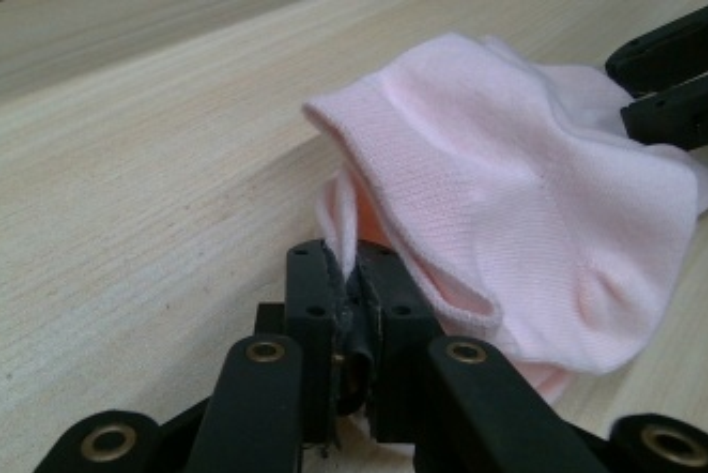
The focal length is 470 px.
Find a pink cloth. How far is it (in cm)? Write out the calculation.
Pixel: (531, 210)
Edge pixels: (344, 90), (669, 296)
Size in pixels = sqrt((669 - 344)^2 + (296 - 90)^2) = 385 px
Physical size ≈ 8.2 cm
Distance = focal length * physical size / size in pixels = 470 * 8.2 / 385 = 10.0 cm
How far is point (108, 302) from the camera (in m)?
0.106
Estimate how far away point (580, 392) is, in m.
0.113
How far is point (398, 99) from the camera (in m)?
0.098
